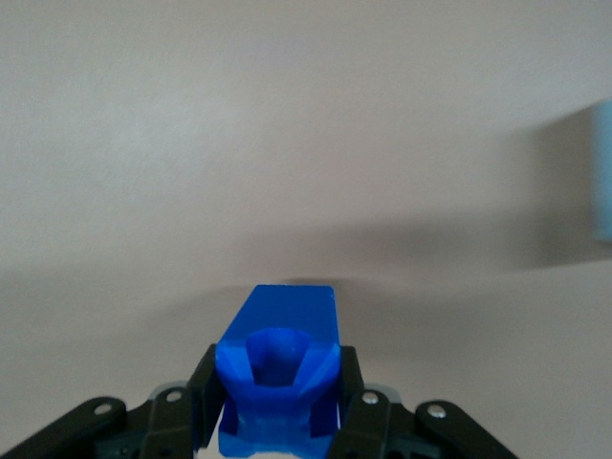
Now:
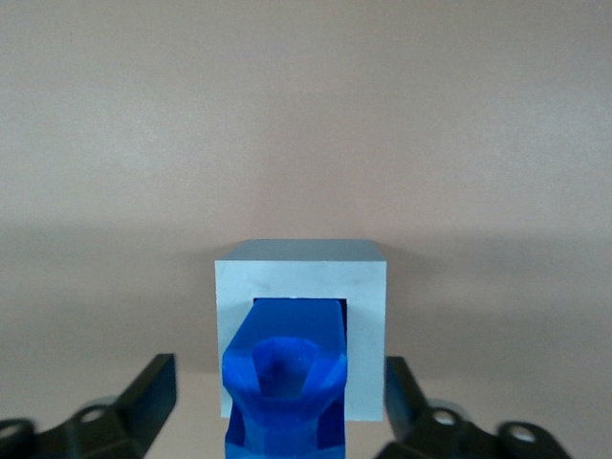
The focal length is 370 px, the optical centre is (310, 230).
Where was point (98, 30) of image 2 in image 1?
out of view
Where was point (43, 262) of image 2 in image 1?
[344, 171]
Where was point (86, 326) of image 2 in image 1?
[396, 240]
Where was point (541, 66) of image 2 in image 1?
out of view
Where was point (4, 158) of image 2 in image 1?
[294, 51]
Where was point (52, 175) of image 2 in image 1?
[352, 66]
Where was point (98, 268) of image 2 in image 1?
[408, 170]
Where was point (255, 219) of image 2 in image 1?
[583, 92]
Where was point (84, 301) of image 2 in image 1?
[393, 211]
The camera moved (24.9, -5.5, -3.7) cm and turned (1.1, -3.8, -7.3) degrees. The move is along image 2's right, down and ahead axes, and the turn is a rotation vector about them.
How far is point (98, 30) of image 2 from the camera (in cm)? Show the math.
In image 1: out of view, so can't triangulate
Depth by eye ≈ 26.0 cm
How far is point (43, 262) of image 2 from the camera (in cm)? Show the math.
In image 1: (344, 171)
Lens distortion: small
With the camera's turn undone = (344, 171) rotated by (-1.1, 3.8, 7.3) degrees = (376, 184)
Shift in x = 376 - 43 = 333 px
Pixels from centre = 376 - 310 = 66 px
Depth = (focal length × move right - pixels from centre × move ahead) / shift = (370 × 24.9 - 66 × (-3.7)) / 333 = (9213 - (-244.2)) / 333 = 9457.2 / 333 = 28.4 cm
